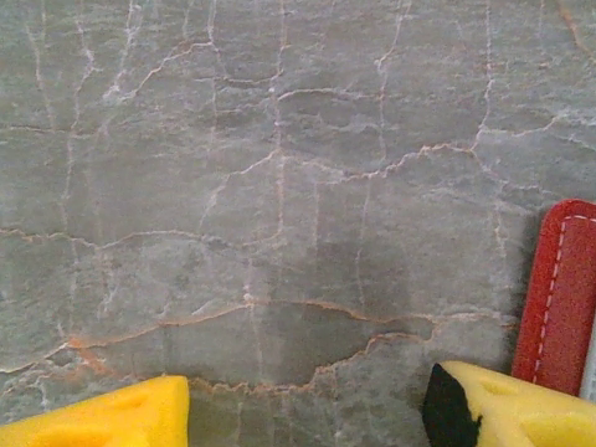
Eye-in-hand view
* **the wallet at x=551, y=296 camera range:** 9.3 cm
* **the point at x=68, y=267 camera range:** 10.3 cm
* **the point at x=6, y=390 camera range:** 10.1 cm
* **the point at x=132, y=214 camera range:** 10.4 cm
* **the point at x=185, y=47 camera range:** 10.9 cm
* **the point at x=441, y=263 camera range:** 9.8 cm
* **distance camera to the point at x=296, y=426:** 9.6 cm
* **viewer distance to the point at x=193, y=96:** 10.7 cm
